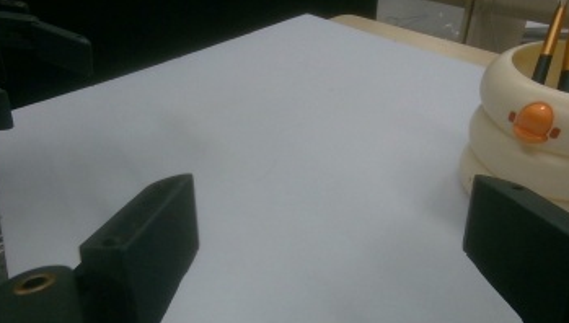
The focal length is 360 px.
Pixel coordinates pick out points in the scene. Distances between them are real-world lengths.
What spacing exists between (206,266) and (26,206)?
0.180 m

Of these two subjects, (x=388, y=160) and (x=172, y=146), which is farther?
(x=172, y=146)

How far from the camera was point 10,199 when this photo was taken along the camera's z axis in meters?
0.314

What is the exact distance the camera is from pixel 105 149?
36.1 centimetres

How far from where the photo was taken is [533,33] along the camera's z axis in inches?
73.77

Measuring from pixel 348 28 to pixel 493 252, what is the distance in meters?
0.532

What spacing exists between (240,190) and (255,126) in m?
0.094

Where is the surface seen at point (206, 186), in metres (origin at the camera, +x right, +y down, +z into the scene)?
(-0.066, 0.021, 0.301)

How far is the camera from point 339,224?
0.253 metres

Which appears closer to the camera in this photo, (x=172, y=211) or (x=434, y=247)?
(x=172, y=211)

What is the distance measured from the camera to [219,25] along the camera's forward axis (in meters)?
1.001

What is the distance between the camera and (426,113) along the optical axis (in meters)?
0.356

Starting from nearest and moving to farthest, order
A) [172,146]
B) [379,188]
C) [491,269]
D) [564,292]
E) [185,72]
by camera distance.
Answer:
[564,292] < [491,269] < [379,188] < [172,146] < [185,72]

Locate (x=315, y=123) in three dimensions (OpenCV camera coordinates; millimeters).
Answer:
(32, -39, 362)

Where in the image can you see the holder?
(561, 136)

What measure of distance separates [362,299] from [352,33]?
44.2cm

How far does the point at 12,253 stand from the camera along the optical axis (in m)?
0.265

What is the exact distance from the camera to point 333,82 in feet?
1.404
